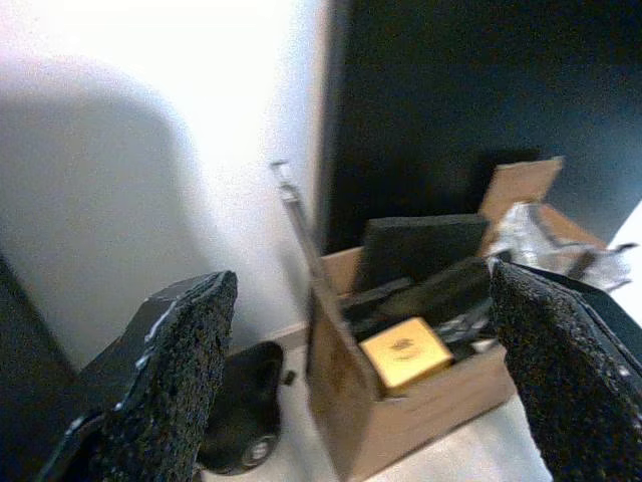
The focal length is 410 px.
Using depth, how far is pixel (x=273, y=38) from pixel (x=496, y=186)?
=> Around 0.399 m.
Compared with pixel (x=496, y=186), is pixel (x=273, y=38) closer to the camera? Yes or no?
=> yes
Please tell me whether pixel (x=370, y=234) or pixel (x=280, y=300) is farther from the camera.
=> The more distant is pixel (x=280, y=300).
